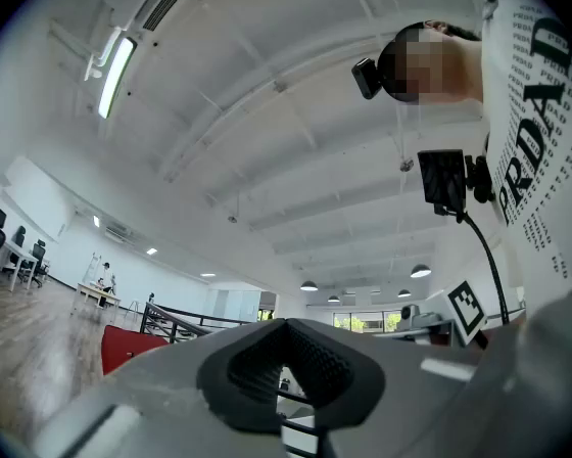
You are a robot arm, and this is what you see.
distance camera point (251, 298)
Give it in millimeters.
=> That's 5778 millimeters.
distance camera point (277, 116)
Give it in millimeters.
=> That's 1809 millimeters.
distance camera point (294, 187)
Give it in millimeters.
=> That's 2984 millimeters.
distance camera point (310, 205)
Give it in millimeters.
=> That's 3500 millimeters.
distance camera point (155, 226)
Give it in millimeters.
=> That's 2288 millimeters.
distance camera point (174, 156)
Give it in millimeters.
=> That's 2140 millimeters.
